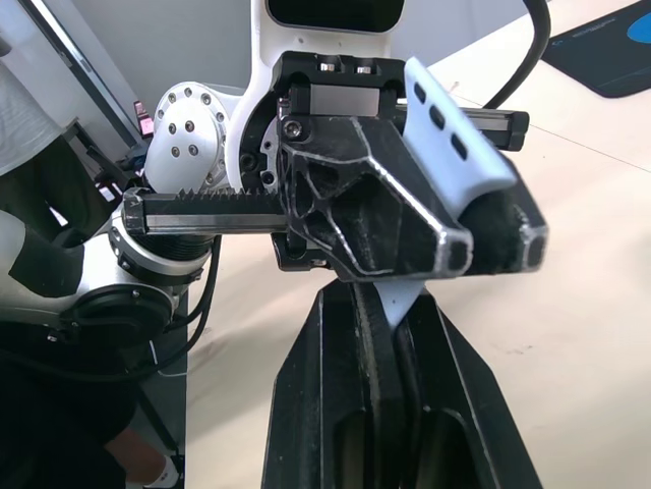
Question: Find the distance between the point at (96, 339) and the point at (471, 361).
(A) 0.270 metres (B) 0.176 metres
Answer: A

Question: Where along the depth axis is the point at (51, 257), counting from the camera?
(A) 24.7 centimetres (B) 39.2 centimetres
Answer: A

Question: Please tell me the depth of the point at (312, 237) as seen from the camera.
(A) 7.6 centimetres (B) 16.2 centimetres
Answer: A

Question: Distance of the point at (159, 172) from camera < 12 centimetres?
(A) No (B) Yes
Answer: A

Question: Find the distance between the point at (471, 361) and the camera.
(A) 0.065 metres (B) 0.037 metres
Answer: A

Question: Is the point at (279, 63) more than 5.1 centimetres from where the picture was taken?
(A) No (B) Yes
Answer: B

